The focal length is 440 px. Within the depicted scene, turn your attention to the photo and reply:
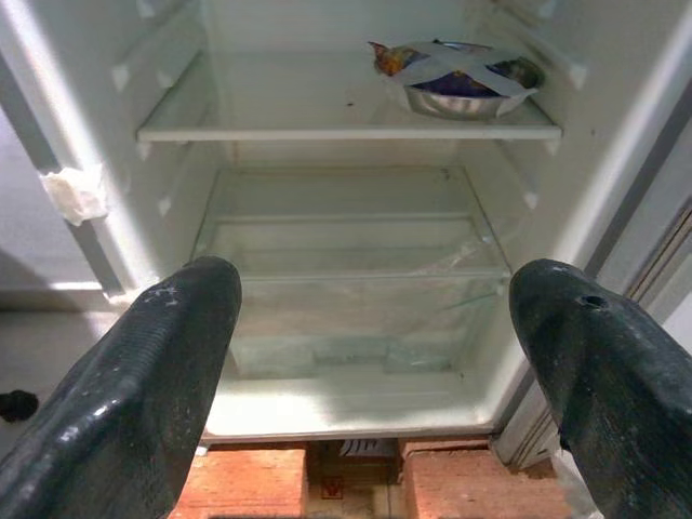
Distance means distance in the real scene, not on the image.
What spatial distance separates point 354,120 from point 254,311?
0.888ft

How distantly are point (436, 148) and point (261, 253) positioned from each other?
1.042 feet

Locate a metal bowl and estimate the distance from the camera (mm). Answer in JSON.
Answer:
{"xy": [461, 78], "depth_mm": 395}

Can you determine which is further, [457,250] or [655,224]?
[457,250]

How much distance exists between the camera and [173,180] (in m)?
0.46

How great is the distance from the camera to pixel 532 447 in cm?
55.3

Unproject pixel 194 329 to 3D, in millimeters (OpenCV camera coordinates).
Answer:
(-26, 12, 72)

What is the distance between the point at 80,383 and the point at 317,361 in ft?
1.94

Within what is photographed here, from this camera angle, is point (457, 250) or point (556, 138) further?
point (457, 250)

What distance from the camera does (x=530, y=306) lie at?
9.1 centimetres

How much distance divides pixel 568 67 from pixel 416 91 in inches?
5.21

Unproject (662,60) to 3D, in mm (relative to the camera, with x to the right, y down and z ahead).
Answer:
(203, -127, 282)

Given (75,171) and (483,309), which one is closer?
(75,171)

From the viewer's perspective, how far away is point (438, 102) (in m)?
0.38

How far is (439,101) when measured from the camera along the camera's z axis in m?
0.38

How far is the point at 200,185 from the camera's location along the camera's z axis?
54.8 centimetres

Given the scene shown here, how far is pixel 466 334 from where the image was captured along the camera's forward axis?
0.61 m

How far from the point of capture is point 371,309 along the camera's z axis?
55.6 centimetres
